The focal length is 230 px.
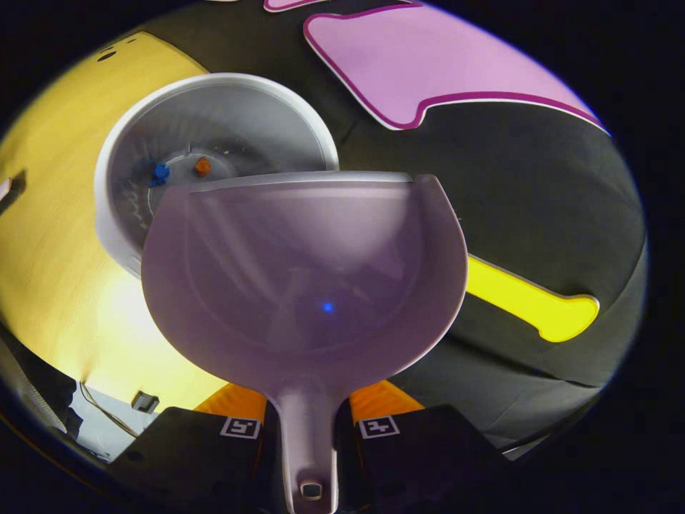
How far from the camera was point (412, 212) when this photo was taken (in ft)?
0.521

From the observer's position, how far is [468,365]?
1.152 feet

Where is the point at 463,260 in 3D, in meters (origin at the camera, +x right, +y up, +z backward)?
(0.071, -0.002, -0.120)

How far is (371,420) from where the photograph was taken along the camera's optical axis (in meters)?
0.063

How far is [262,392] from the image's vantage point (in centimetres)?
8.6

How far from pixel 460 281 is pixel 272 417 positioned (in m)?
0.120

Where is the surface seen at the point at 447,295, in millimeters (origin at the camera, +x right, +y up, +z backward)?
(61, -24, -119)

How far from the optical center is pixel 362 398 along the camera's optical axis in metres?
0.087

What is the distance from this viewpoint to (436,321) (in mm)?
113

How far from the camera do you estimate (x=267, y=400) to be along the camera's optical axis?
0.268 feet

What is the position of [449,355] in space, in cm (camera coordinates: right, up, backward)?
(21.1, -20.6, -36.3)

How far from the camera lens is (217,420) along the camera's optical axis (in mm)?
53

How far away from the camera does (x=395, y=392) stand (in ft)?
0.300
